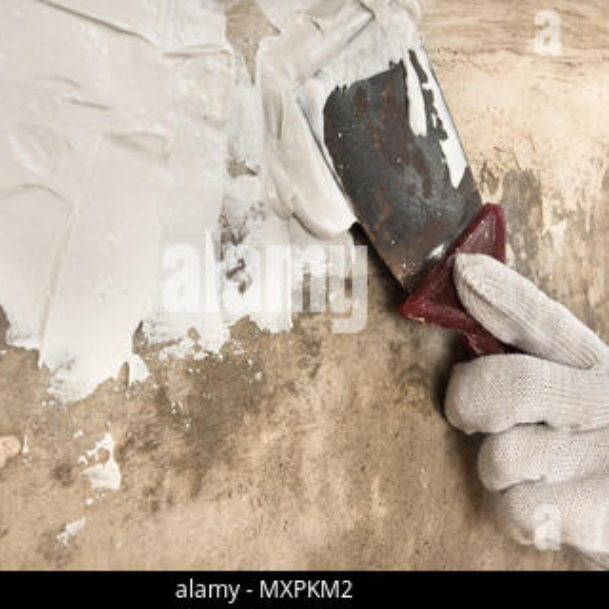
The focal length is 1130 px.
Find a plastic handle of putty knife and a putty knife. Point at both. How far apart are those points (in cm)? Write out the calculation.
Plastic handle of putty knife: pixel (444, 292), depth ≈ 40.6 cm
Putty knife: pixel (412, 187), depth ≈ 39.4 cm
Difference across the image ≈ 3.9 cm
Depth difference = 40.6 - 39.4 = 1.2 cm
Total distance = √(difference across the image² + depth difference²) = √(3.9² + 1.2²) = 4.1 cm
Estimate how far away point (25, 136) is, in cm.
33.1
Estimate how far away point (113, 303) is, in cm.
34.8
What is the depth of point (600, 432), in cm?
41.3
